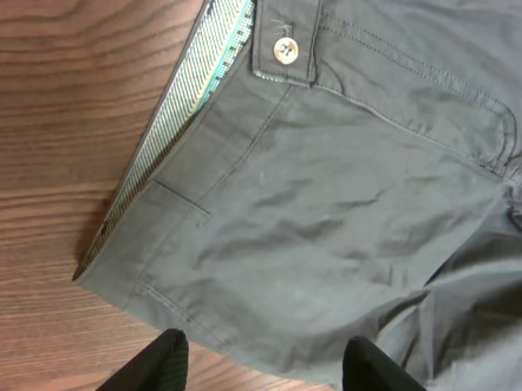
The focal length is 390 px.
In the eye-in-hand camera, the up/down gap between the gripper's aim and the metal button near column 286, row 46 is 0.06 m up.
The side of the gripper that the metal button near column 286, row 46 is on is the right.
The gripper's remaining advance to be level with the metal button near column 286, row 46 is 0.18 m.
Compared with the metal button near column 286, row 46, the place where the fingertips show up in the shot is lower.
